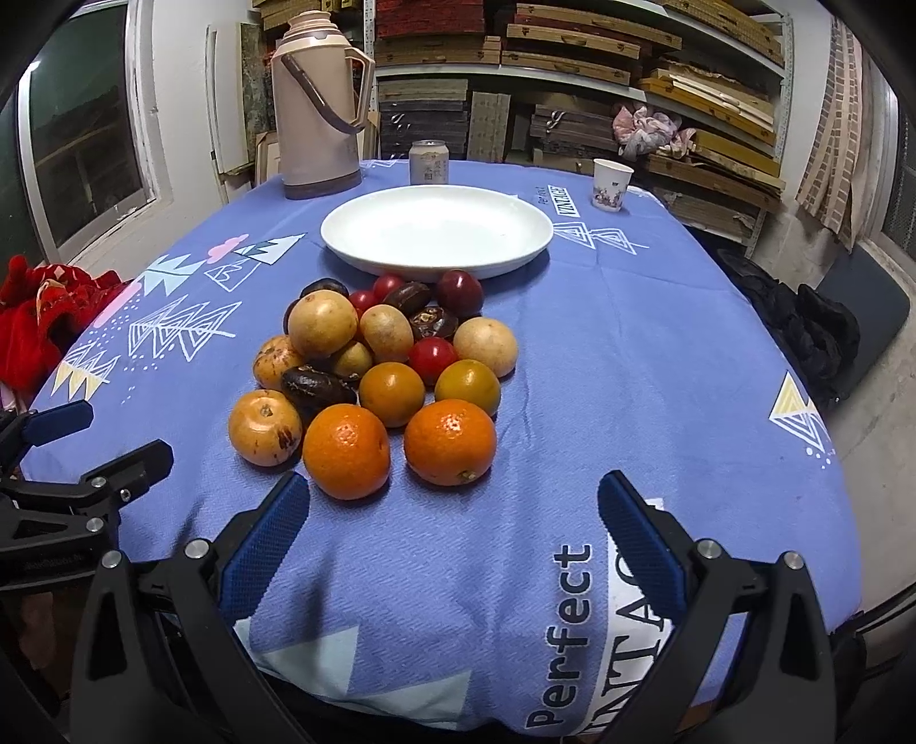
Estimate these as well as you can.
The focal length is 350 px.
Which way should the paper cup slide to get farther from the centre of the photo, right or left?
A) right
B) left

A

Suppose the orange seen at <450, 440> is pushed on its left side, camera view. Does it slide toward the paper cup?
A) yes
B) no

A

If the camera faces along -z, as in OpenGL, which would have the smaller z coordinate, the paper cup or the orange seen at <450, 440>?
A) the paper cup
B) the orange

A

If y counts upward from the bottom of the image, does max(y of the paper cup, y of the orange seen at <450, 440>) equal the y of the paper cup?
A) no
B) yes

B

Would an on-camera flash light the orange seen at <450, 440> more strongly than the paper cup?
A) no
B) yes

B

